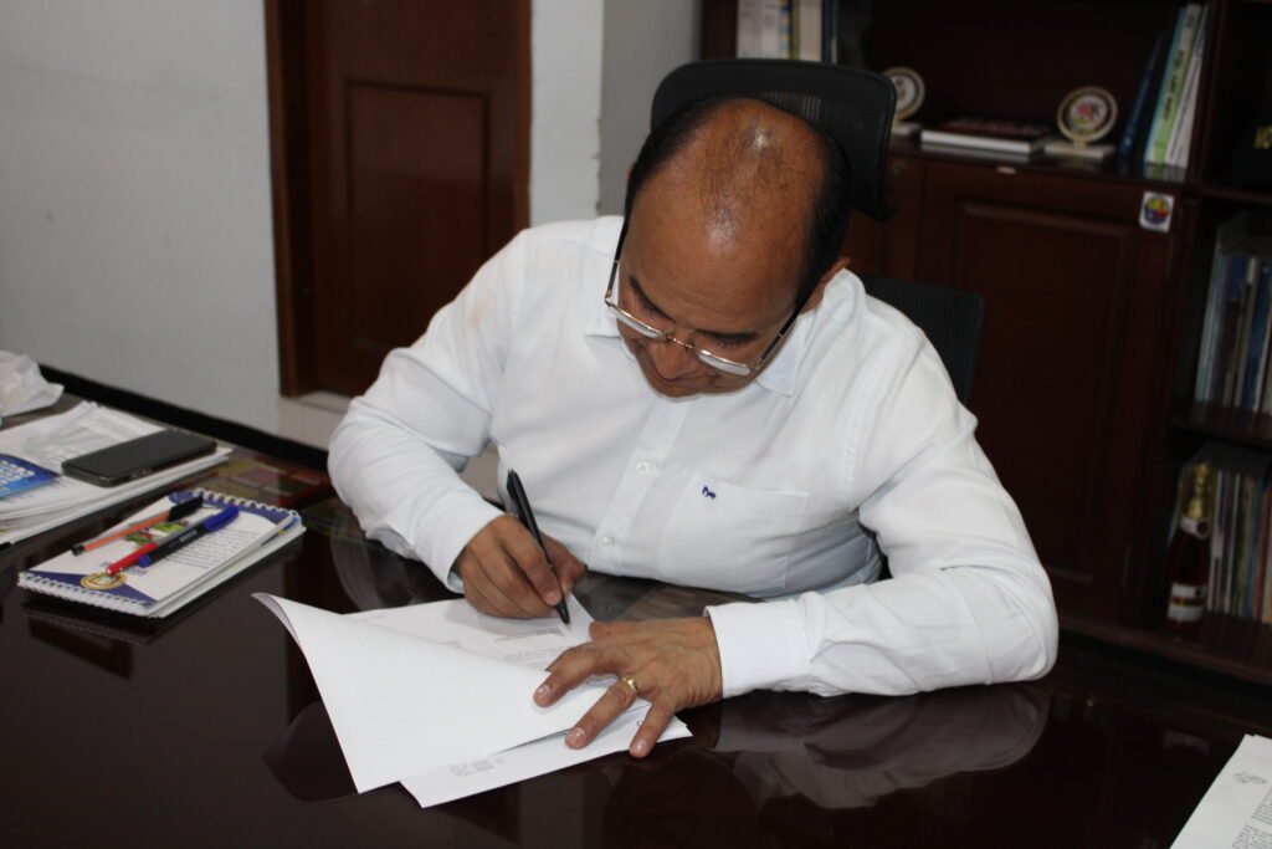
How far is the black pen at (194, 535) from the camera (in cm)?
148.5
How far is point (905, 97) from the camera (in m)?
3.088
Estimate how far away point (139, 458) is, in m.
1.690
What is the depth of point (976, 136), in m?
2.889
